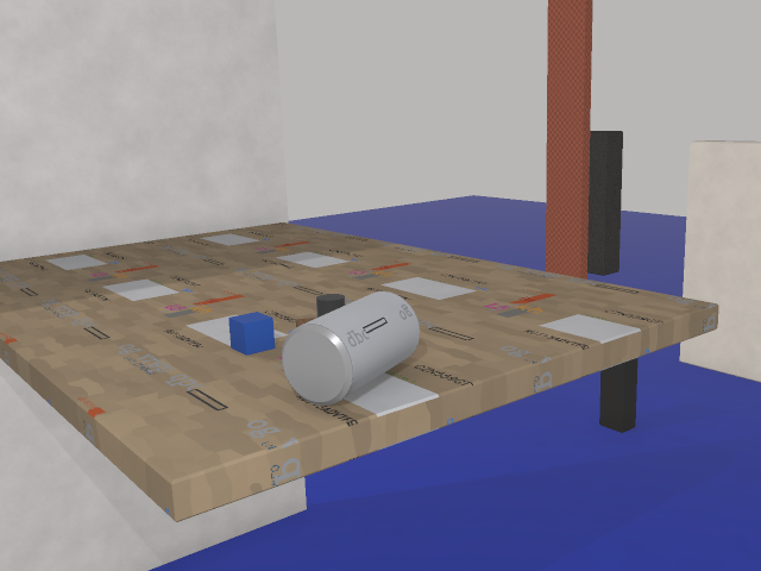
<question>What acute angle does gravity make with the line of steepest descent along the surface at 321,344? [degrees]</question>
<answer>approx. 0 deg</answer>
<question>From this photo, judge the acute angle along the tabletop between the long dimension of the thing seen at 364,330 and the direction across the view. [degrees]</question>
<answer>approx. 61 deg</answer>
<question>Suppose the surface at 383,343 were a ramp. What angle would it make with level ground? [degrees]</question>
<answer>approx. 78 deg</answer>
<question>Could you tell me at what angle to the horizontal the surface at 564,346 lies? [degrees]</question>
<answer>approx. 1 deg</answer>
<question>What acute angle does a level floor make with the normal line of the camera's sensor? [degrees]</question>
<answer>approx. 13 deg</answer>
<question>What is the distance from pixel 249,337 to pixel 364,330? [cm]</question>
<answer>approx. 16.9 cm</answer>
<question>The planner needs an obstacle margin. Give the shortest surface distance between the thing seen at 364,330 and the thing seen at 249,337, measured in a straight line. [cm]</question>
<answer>approx. 8.9 cm</answer>
